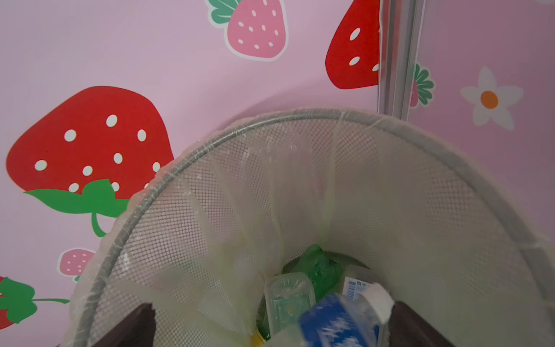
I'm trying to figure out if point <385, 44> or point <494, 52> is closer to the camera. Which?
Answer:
point <494, 52>
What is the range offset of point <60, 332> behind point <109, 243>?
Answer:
28.4 centimetres
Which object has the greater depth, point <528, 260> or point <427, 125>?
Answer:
point <427, 125>
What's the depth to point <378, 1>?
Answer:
29.2 centimetres
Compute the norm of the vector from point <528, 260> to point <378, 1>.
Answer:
29.0 centimetres
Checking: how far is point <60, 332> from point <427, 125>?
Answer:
75.7 centimetres
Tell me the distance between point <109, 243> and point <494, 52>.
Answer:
36.9 centimetres
